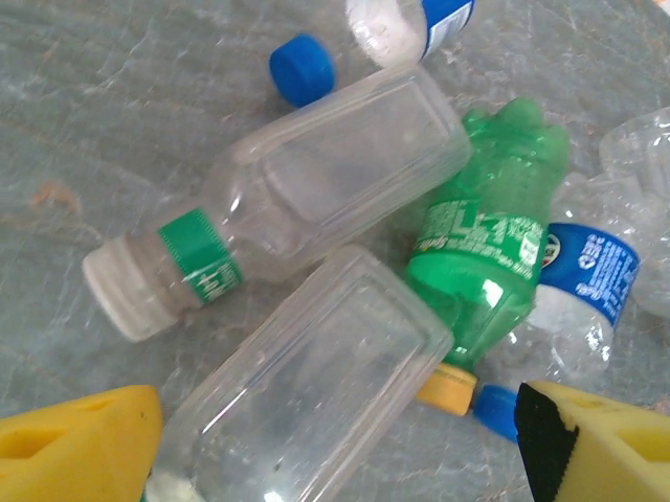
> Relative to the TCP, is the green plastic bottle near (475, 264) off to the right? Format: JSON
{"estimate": true}
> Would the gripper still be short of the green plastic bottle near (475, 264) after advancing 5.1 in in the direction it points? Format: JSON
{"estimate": false}
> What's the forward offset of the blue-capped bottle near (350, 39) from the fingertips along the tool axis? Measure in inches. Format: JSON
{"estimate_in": 8.3}
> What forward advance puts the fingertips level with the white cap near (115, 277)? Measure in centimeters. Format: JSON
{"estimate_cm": 5.5}
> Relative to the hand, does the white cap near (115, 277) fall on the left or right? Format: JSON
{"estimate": "left"}
